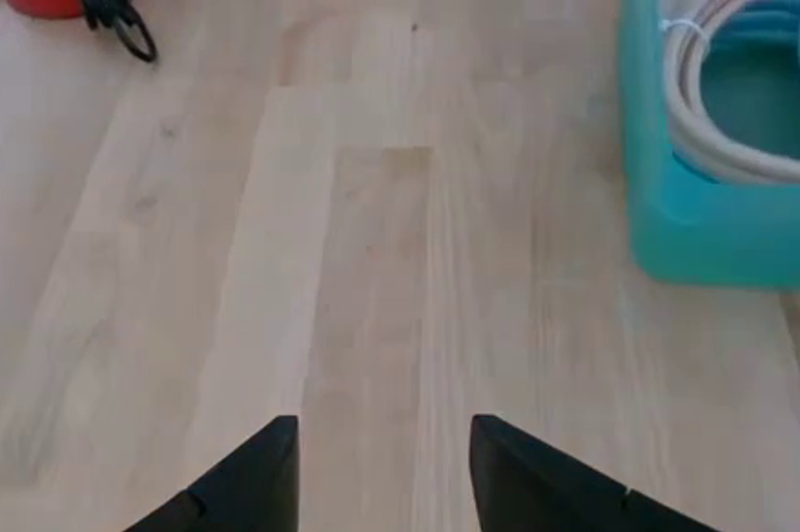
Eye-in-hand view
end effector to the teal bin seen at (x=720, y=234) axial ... 0.113 m
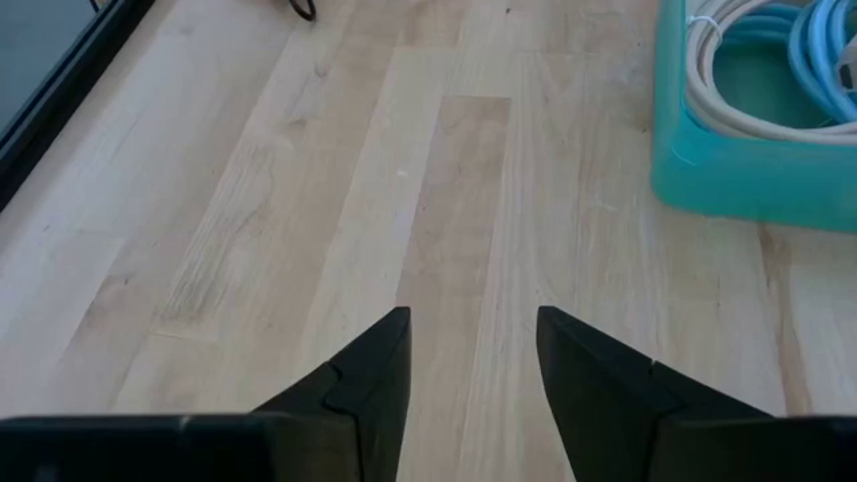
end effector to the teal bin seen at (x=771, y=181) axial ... 0.107 m
